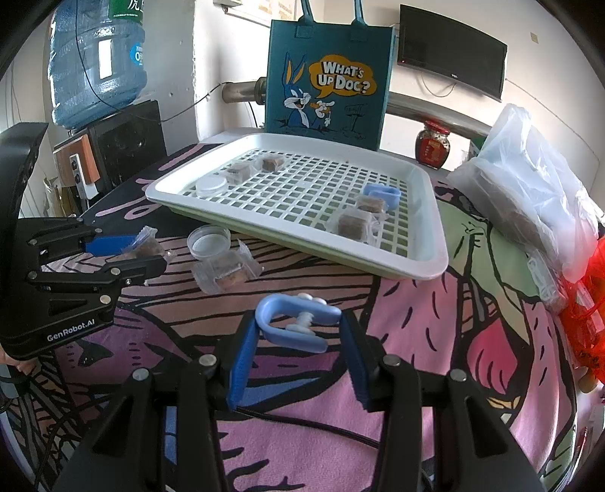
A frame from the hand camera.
Can you tell how far the light blue clip near (299, 326) is from the camera? No need to be exact.
Answer: around 4 in
quick q: the spot at pixel (308, 186) farther from cam than the spot at pixel (291, 453)?
Answer: yes
How far from the camera would you say the spot at pixel (486, 285) is? No need to be exact.
Answer: around 7 in
What's the depth of the spot at pixel (188, 227) in this frame? No need to be exact.
Answer: around 9 in
